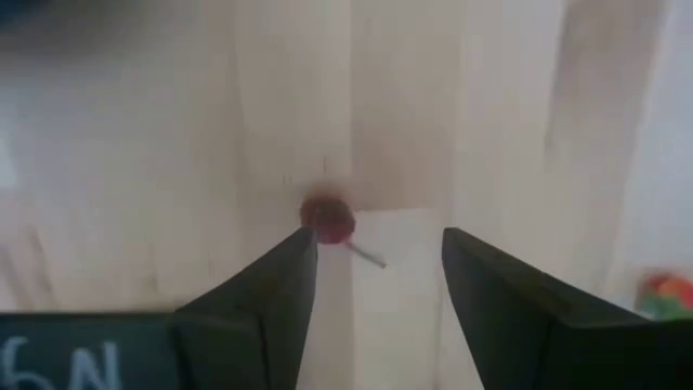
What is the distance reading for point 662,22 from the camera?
0.531ft

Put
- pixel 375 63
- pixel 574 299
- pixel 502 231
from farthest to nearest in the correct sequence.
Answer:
pixel 502 231 > pixel 375 63 > pixel 574 299

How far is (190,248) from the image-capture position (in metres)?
0.17

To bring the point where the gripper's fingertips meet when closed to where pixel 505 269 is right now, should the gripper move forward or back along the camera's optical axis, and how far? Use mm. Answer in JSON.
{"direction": "back", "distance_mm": 30}

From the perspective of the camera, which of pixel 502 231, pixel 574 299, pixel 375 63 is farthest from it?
pixel 502 231

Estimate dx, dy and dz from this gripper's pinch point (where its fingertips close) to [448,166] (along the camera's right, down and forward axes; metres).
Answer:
(0.038, -0.032, 0.060)

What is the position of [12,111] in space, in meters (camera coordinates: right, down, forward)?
(-0.136, -0.034, 0.141)

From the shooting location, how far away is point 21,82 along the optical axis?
139mm

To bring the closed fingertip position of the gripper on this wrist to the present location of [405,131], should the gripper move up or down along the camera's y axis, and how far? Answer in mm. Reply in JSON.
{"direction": "up", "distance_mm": 48}

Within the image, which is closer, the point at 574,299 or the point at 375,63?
the point at 574,299

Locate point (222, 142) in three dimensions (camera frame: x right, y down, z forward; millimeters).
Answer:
(-55, -23, 154)

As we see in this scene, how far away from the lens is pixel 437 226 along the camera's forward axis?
17.6 cm

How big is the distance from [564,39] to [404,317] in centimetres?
15.6

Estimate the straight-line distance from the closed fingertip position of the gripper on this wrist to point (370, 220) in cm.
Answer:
6.2

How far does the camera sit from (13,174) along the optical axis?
0.482 feet

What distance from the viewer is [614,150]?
176mm

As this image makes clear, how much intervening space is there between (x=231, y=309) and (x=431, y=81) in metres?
0.13

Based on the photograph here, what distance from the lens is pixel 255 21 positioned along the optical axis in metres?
0.14

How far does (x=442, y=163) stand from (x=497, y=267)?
0.307ft

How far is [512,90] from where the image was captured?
0.16 m

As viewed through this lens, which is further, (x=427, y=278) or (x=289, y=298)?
(x=427, y=278)

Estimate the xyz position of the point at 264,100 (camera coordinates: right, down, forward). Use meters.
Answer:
(-0.035, -0.041, 0.151)

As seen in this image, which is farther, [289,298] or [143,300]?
[143,300]

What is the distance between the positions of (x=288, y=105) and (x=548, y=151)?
128 millimetres

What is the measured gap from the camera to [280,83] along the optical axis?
15.0 centimetres

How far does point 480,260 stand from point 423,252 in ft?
0.32

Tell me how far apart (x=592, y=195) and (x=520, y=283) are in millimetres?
145
